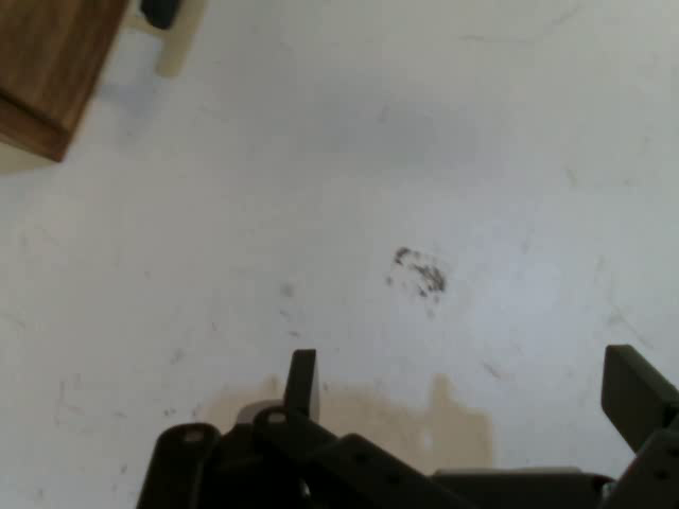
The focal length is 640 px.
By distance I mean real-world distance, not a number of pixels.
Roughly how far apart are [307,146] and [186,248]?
0.097 metres

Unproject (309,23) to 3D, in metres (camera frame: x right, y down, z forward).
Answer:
(-0.020, -0.146, 0.410)

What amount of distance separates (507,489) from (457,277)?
272mm

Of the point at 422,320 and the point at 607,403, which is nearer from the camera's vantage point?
the point at 607,403

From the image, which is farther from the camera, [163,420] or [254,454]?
[163,420]

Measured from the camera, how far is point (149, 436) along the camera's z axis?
37.8 cm

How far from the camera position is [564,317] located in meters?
0.368

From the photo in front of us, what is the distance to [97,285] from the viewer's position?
15.48 inches

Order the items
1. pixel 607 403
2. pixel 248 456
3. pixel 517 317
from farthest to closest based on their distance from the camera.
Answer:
pixel 517 317, pixel 607 403, pixel 248 456

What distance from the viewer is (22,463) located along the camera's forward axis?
1.250ft

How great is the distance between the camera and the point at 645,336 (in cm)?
36.3

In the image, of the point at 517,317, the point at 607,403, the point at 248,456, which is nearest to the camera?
the point at 248,456

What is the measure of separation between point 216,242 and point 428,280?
0.425 feet

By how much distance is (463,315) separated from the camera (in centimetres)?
37.3

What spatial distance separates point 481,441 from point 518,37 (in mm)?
243

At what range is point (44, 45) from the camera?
341 mm

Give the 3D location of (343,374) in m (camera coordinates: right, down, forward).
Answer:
(0.002, 0.071, 0.373)

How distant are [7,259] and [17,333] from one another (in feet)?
0.153

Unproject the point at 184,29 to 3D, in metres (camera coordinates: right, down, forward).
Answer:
(-0.100, -0.144, 0.413)

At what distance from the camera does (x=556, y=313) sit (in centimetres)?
36.9

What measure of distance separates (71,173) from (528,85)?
0.287 m

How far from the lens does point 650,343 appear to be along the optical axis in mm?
363

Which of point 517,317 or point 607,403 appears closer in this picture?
point 607,403
